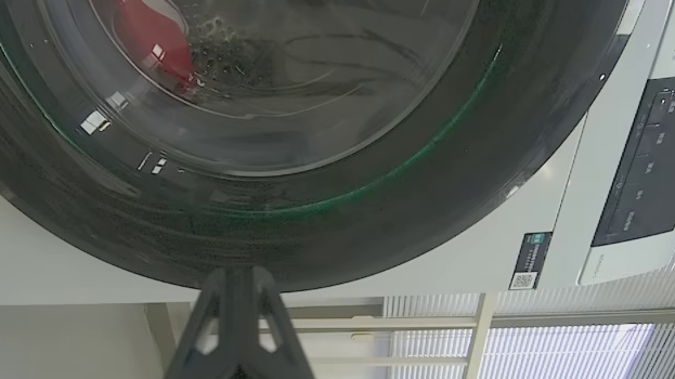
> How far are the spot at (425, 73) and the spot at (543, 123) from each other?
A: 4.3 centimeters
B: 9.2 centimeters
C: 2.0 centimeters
B: 9.2 centimeters
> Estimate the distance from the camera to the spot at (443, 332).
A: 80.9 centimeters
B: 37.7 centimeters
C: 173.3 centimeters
C: 173.3 centimeters
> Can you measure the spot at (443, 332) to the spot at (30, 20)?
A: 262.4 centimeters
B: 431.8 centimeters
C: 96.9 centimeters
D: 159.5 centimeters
D: 159.5 centimeters
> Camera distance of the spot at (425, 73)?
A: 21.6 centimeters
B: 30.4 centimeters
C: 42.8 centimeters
C: 42.8 centimeters
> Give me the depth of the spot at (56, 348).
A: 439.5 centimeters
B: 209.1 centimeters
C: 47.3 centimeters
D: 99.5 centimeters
D: 99.5 centimeters
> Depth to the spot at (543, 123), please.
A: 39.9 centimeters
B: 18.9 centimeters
A: 39.9 centimeters
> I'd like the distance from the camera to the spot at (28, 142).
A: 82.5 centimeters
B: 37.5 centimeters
B: 37.5 centimeters
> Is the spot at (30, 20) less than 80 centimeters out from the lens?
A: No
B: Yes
B: Yes
